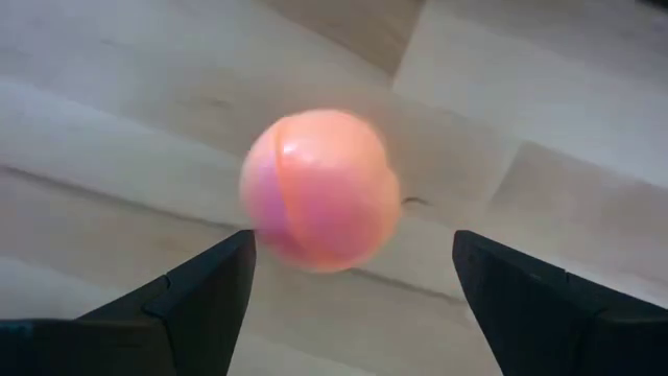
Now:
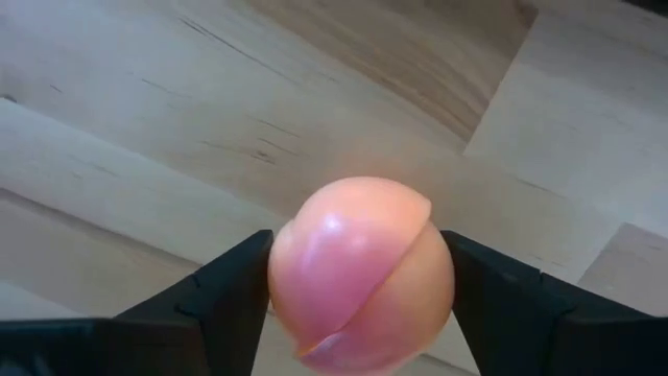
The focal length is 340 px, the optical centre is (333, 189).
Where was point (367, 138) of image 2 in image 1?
[308, 80]
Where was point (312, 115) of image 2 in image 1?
[258, 63]
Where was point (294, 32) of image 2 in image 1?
out of view
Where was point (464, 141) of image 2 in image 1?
[390, 76]
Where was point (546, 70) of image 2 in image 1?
[448, 8]
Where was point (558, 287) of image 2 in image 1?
on the gripper
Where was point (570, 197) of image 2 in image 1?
[481, 117]
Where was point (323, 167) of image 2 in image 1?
[272, 110]
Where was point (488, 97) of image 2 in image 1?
[405, 35]
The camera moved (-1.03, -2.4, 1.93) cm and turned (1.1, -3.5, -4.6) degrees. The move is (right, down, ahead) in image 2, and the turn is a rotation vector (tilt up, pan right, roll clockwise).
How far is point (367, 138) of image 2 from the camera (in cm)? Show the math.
In image 1: (308, 80)
Lens distortion: small
Corrected for the turn = (308, 80) rotated by (-1.1, 3.5, 4.6) degrees = (337, 87)
Shift in y = 87 − 138 = -51 px
Pixels from centre = 87 − 189 = -102 px
Depth = (focal length × move down − pixels from centre × move ahead) / shift = (340 × (-2.4) − (-102) × 1.93) / (-51) = (-816 − (-196.86)) / (-51) = -619.14 / (-51) = 12.1 cm
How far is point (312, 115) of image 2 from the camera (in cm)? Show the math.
In image 1: (258, 63)
Lens distortion: small
Corrected for the turn = (258, 63) rotated by (-1.1, 3.5, 4.6) degrees = (290, 67)
Shift in y = 67 − 115 = -48 px
Pixels from centre = 67 − 189 = -122 px
Depth = (focal length × move down − pixels from centre × move ahead) / shift = (340 × (-2.4) − (-122) × 1.93) / (-48) = (-816 − (-235.46)) / (-48) = -580.54 / (-48) = 12.1 cm
